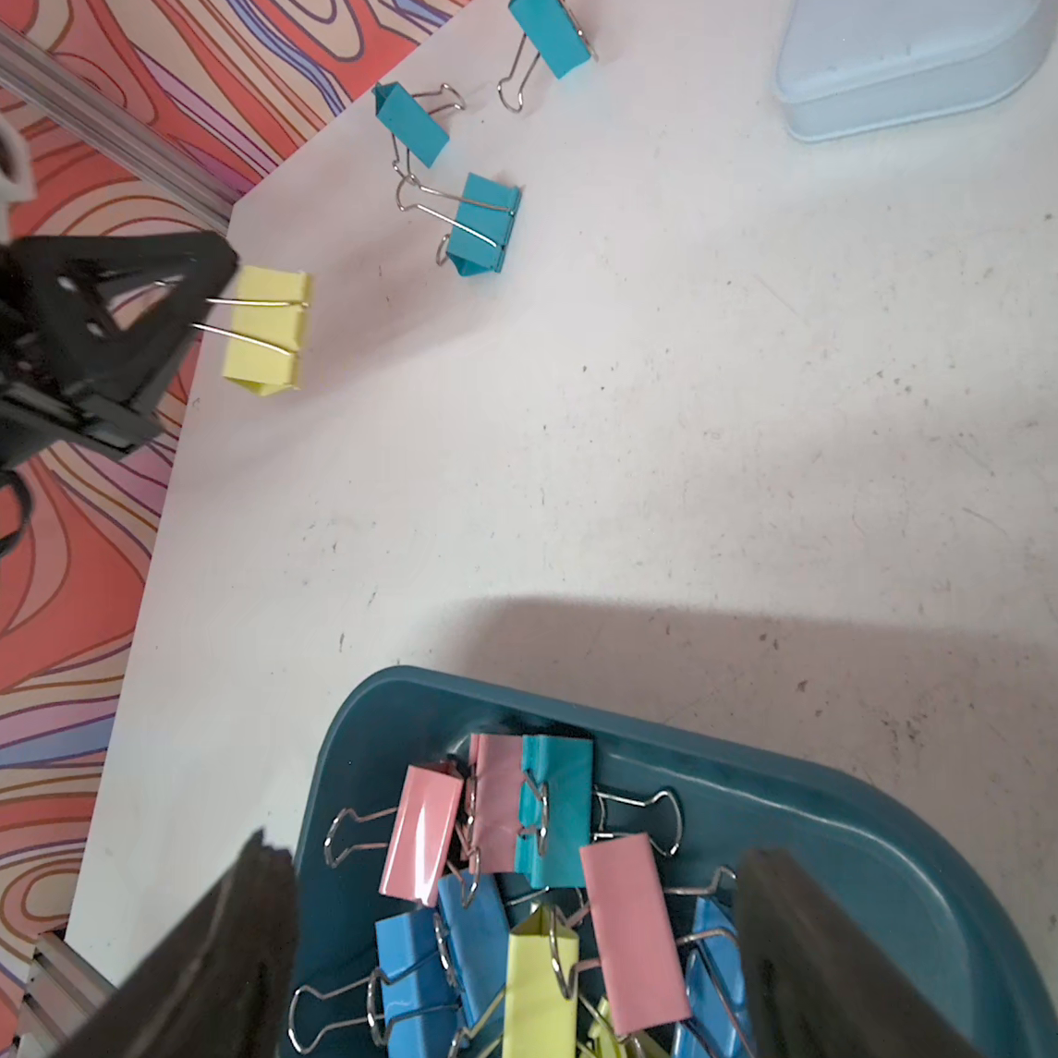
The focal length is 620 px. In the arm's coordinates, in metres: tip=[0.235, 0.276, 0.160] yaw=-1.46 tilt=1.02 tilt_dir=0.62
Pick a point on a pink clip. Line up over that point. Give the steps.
Pink clip: at (639, 956)
Going straight down, the gripper lands at: (807, 840)
Offset right in the image ≈ -0.052 m
Offset up in the image ≈ -0.034 m
Image right, in the arm's axes = (cos(yaw), sin(yaw)) = (cos(-1.46), sin(-1.46)) = (0.111, -0.994)
Image up, in the arm's axes = (-sin(yaw), cos(yaw)) = (0.994, 0.111)
Move = offset right × image right + offset up × image up = -0.052 × (0.111, -0.994) + (-0.034) × (0.994, 0.111) = (-0.040, 0.048) m
Goal = tip + move = (0.235, 0.276) + (-0.040, 0.048) = (0.195, 0.324) m
Distance to move = √((-0.040)² + 0.048²) = 0.062 m
Lined up to begin with (within 0.02 m)? 0.062 ≥ 0.02, so no
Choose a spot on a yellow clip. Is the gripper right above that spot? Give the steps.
Yellow clip: at (270, 302)
Going straight down, the gripper lands at: (807, 840)
Offset right in the image ≈ -0.169 m
Offset up in the image ≈ 0.207 m
Image right, in the arm's axes = (cos(yaw), sin(yaw)) = (cos(-1.46), sin(-1.46)) = (0.111, -0.994)
Image up, in the arm's axes = (-sin(yaw), cos(yaw)) = (0.994, 0.111)
Move = offset right × image right + offset up × image up = -0.169 × (0.111, -0.994) + 0.207 × (0.994, 0.111) = (0.187, 0.191) m
Goal = tip + move = (0.235, 0.276) + (0.187, 0.191) = (0.422, 0.467) m
Distance to move = √(0.187² + 0.191²) = 0.267 m
Lined up (within 0.02 m)? 0.267 ≥ 0.02, so no
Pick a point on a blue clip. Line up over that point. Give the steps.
Blue clip: at (559, 760)
Going straight down, the gripper lands at: (807, 840)
Offset right in the image ≈ -0.086 m
Offset up in the image ≈ 0.025 m
Image right, in the arm's axes = (cos(yaw), sin(yaw)) = (cos(-1.46), sin(-1.46)) = (0.111, -0.994)
Image up, in the arm's axes = (-sin(yaw), cos(yaw)) = (0.994, 0.111)
Move = offset right × image right + offset up × image up = -0.086 × (0.111, -0.994) + 0.025 × (0.994, 0.111) = (0.015, 0.088) m
Goal = tip + move = (0.235, 0.276) + (0.015, 0.088) = (0.250, 0.364) m
Distance to move = √(0.015² + 0.088²) = 0.089 m
Lined up to begin with (within 0.02 m)? 0.089 ≥ 0.02, so no
